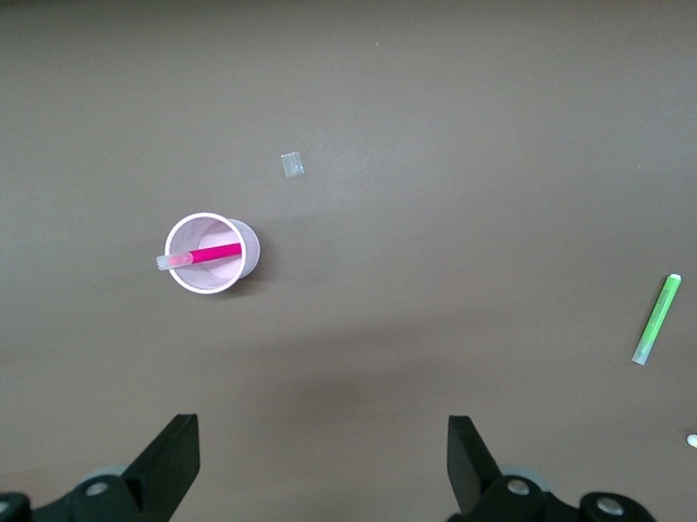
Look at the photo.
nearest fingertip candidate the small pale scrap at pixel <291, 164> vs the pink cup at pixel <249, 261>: The pink cup.
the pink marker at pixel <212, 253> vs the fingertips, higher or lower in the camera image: Higher.
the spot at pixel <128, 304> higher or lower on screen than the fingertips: Higher.
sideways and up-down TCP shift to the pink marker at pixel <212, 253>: 15.6 cm to the left, then 4.6 cm up.
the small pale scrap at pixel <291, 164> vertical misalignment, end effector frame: 15.8 cm up.
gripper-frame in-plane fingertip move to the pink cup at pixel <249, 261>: 11.3 cm to the left, then 3.7 cm up.
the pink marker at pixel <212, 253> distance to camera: 50.2 cm.
